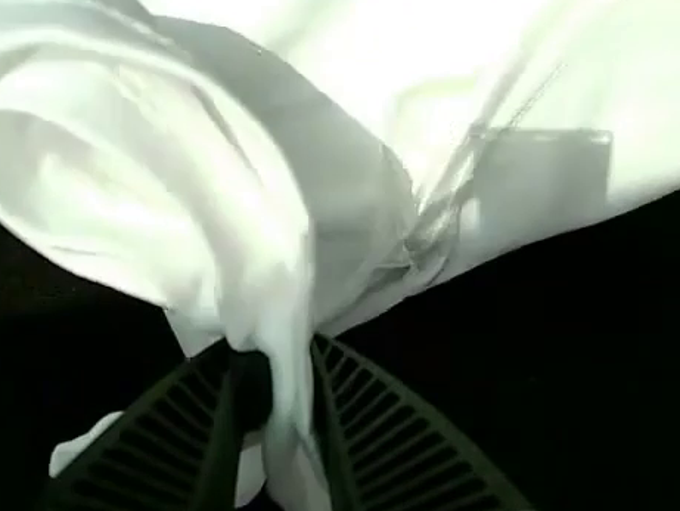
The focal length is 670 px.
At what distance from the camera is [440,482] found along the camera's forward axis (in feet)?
0.294

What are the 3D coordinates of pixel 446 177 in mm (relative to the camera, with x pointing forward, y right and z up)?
(179, 28, 21)

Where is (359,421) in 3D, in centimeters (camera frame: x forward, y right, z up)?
(10.4, 0.3, -2.6)

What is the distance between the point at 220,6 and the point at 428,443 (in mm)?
119

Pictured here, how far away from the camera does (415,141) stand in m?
0.178

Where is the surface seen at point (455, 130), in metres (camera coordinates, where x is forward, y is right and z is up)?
(0.176, 0.030, 0.033)

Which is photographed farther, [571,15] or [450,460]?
[571,15]

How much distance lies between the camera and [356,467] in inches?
3.68

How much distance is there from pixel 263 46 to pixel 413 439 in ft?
0.362

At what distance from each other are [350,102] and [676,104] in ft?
0.288

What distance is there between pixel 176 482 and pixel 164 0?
12.1 cm

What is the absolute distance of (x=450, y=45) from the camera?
17.2cm

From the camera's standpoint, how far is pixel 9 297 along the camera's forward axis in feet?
0.720

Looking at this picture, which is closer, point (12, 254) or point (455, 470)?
point (455, 470)

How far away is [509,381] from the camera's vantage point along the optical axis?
238mm

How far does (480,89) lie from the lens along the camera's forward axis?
0.174 meters

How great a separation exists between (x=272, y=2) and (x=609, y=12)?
0.086 meters

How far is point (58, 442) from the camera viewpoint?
245 millimetres

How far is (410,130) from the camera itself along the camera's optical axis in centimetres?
17.8

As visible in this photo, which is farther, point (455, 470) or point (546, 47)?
point (546, 47)

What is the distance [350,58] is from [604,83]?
0.068 metres
